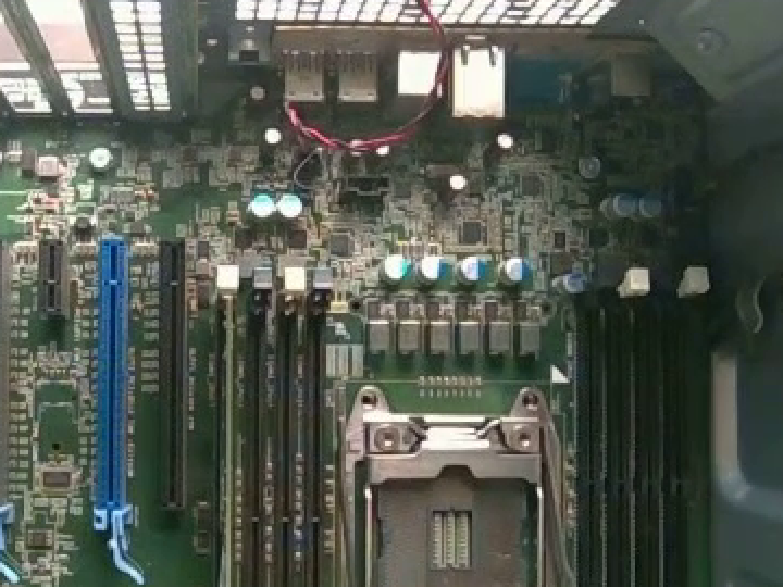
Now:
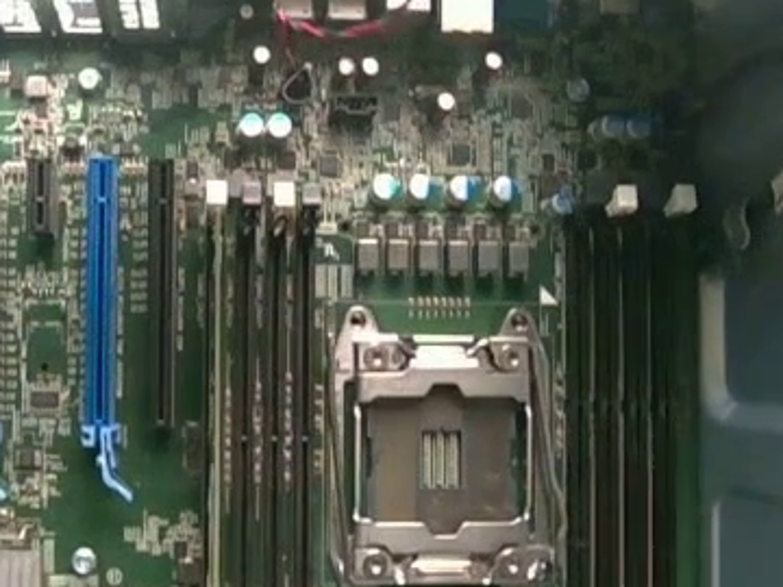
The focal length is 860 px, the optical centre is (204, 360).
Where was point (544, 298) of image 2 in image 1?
[556, 377]
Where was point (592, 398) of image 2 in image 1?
[604, 478]
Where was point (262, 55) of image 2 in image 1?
[273, 136]
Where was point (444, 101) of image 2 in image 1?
[456, 182]
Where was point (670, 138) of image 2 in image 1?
[683, 214]
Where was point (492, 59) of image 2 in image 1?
[504, 140]
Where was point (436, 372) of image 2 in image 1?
[447, 454]
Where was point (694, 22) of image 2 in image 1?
[707, 98]
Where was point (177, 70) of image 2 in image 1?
[187, 149]
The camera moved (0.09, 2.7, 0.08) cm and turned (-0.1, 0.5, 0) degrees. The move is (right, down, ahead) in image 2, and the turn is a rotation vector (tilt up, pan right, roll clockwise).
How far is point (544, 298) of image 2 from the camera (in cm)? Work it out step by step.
Same point in image 1: (556, 377)
Lens distortion: small
With the camera's turn undone = (556, 377) rotated by (0.1, -0.5, 0) degrees = (547, 375)
Shift in y = 375 - 298 = 77 px
Pixels from centre = 375 - 360 = 15 px
Depth = (focal length * move down - pixels from centre * move ahead) / shift = (860 * 2.7 - 15 * 0.08) / 77 = (2322 - 1.2) / 77 = 2320.8 / 77 = 30.1 cm
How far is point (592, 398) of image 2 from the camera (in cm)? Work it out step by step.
Same point in image 1: (604, 478)
Lens distortion: small
With the camera's turn undone = (604, 478) rotated by (0.1, -0.5, 0) degrees = (595, 476)
Shift in y = 476 - 398 = 78 px
Pixels from centre = 476 - 360 = 116 px
Depth = (focal length * move down - pixels from centre * move ahead) / shift = (860 * 2.7 - 116 * 0.08) / 78 = (2322 - 9.28) / 78 = 2312.72 / 78 = 29.7 cm
